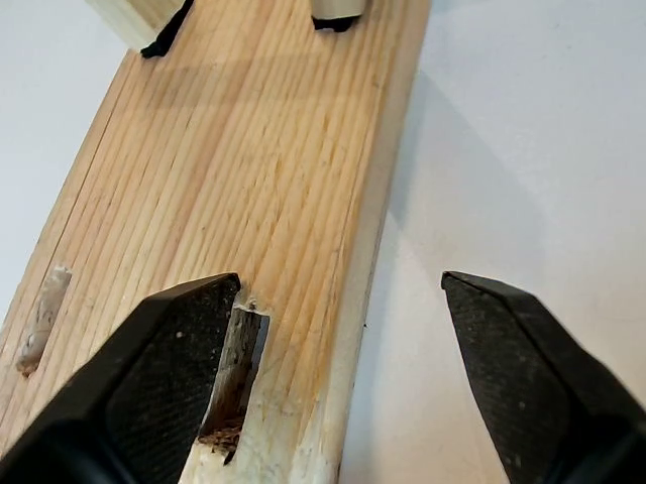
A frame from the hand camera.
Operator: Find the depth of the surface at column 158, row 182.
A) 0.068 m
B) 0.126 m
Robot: B
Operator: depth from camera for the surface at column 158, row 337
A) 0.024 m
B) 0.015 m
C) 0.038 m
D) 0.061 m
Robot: D
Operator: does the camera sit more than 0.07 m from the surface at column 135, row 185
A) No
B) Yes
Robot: B
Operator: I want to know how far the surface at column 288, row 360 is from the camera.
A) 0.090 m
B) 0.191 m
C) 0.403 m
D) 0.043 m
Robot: A
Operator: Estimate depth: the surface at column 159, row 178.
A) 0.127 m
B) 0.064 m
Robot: A
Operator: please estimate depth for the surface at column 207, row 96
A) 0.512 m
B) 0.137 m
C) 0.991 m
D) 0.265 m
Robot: B
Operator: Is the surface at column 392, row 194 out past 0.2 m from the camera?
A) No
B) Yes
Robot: A
